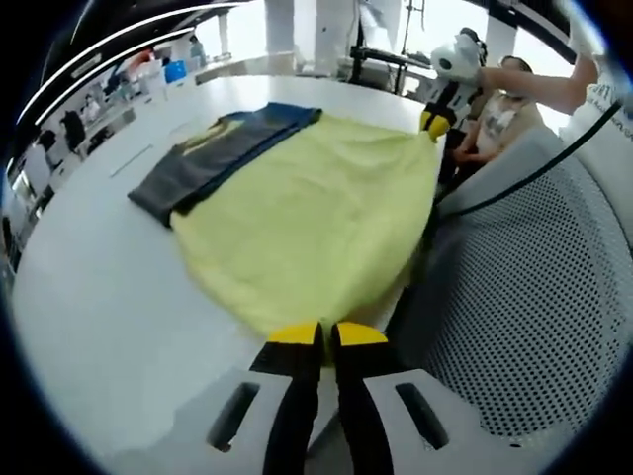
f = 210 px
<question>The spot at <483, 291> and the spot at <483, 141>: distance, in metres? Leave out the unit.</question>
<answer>1.054</answer>
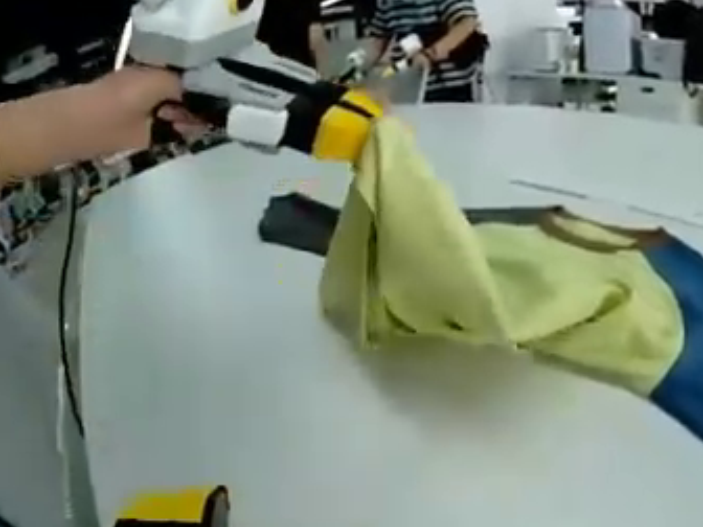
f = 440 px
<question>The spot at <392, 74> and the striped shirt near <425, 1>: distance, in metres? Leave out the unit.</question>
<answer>0.325</answer>
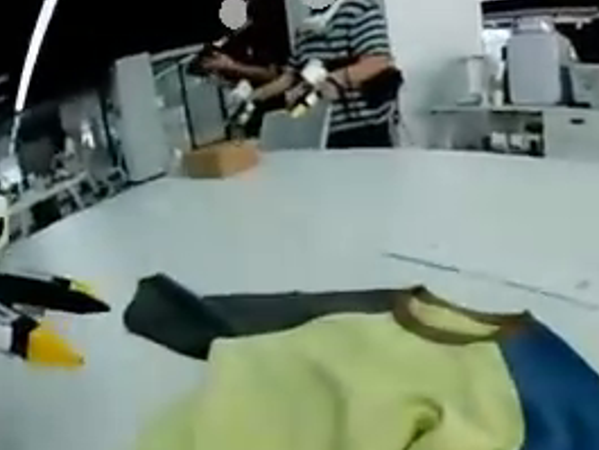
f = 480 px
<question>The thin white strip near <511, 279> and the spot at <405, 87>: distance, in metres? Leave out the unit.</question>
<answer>2.562</answer>
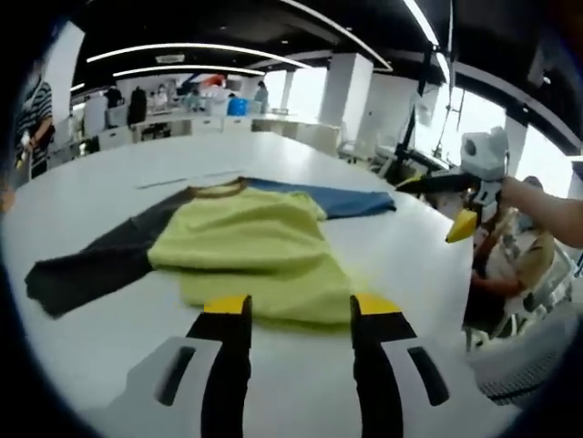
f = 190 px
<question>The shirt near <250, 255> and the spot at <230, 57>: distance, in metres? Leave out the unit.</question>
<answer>6.957</answer>
